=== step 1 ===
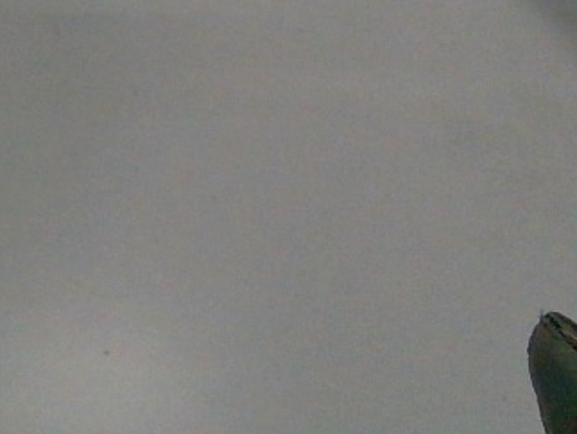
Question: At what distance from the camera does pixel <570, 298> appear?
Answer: 93.1 centimetres

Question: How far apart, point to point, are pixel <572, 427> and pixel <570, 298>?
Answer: 88.9 centimetres

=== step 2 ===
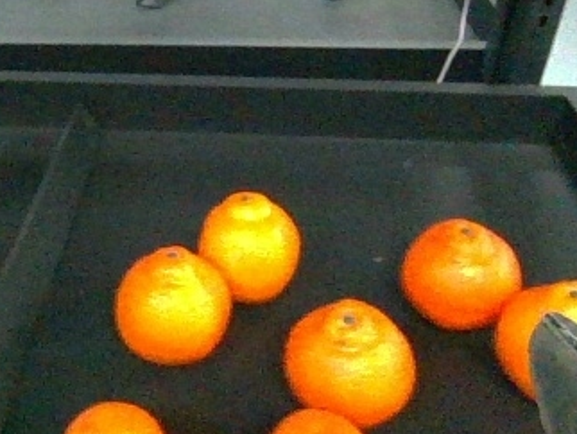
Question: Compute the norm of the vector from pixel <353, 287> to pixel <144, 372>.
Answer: 21.5 centimetres

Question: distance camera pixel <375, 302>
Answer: 67.9 centimetres

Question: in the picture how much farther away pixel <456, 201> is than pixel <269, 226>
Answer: 18.3 centimetres

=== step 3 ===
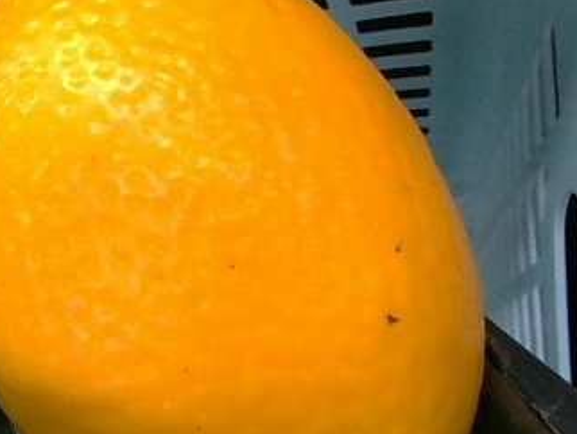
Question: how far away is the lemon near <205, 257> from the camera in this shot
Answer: 6.7 centimetres

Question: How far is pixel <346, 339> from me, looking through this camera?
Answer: 6.9 centimetres

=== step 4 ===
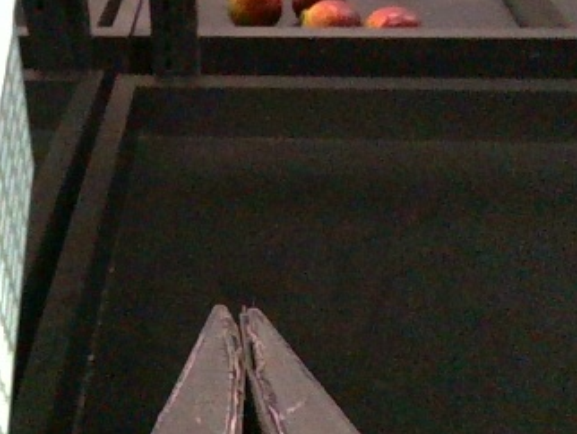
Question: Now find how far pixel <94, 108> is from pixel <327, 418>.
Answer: 71.6 centimetres

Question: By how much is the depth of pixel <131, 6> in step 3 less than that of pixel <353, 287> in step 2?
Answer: 62.4 centimetres

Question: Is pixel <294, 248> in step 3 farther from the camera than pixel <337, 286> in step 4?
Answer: No

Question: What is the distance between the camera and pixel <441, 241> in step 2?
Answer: 64.0 centimetres

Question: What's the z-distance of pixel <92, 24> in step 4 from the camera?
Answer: 84.6 centimetres

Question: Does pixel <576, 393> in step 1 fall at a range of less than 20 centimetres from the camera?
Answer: Yes

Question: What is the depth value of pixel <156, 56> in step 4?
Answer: 79.2 centimetres

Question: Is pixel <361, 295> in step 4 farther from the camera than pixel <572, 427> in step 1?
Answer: Yes

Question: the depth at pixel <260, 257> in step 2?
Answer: 62.2 centimetres

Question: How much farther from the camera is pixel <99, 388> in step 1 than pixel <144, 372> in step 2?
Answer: 15.8 centimetres

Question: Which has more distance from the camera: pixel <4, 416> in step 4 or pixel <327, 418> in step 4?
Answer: Pixel <4, 416> in step 4

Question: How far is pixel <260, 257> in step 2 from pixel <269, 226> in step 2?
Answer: 2.9 centimetres

